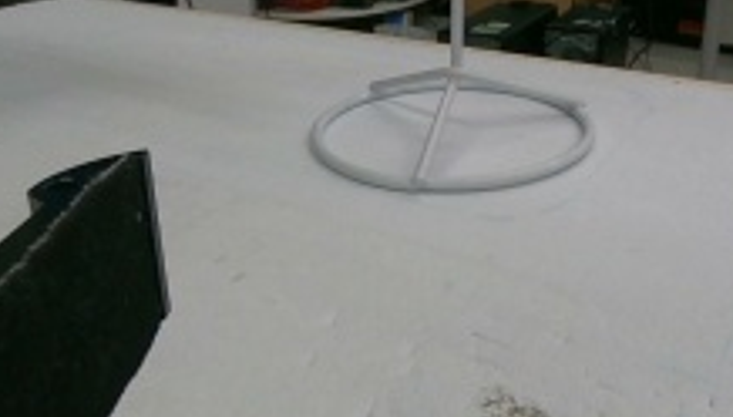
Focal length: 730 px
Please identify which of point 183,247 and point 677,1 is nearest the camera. point 183,247
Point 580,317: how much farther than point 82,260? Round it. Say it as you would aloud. six inches
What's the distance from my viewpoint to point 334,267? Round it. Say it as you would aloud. ten inches
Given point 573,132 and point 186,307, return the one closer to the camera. point 186,307
